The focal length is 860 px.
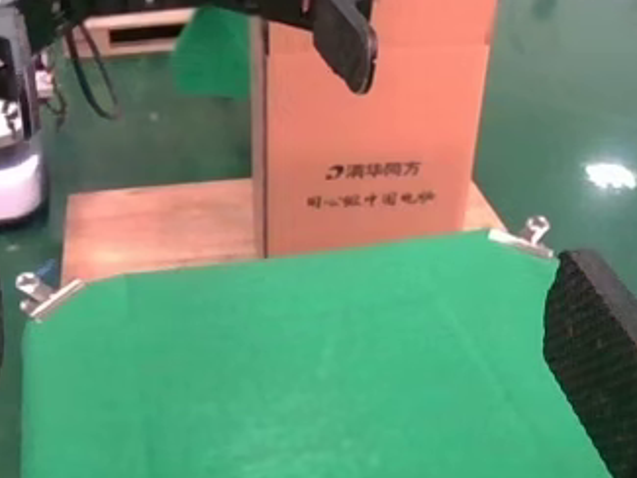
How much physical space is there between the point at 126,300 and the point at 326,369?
23.4cm

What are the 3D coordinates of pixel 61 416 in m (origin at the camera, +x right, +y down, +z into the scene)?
(-0.235, 0.162, 0.759)

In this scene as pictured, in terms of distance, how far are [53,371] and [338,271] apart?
33.0 centimetres

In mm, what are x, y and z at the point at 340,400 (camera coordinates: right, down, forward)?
(17, 148, 792)

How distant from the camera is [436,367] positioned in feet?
2.741

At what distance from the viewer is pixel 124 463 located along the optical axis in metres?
0.717

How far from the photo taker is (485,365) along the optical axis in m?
0.842

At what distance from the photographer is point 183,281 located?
3.080ft

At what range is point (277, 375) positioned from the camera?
81.5 centimetres

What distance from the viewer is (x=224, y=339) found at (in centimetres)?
85.6

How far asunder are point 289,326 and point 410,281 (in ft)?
0.509

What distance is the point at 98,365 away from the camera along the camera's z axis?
2.686 feet

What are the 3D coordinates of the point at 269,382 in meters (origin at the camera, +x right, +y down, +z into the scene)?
(-0.049, 0.136, 0.808)

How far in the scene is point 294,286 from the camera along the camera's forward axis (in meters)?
0.937

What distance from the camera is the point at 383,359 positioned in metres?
0.843
